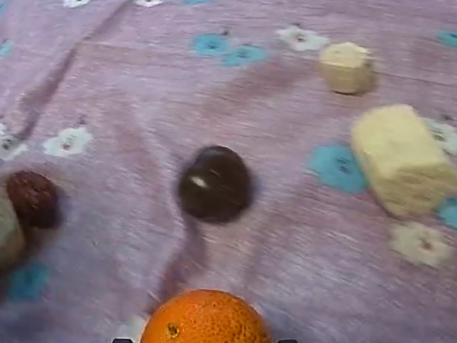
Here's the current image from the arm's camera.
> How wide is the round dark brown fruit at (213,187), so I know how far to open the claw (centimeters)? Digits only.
2.5
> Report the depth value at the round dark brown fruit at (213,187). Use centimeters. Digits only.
16.4
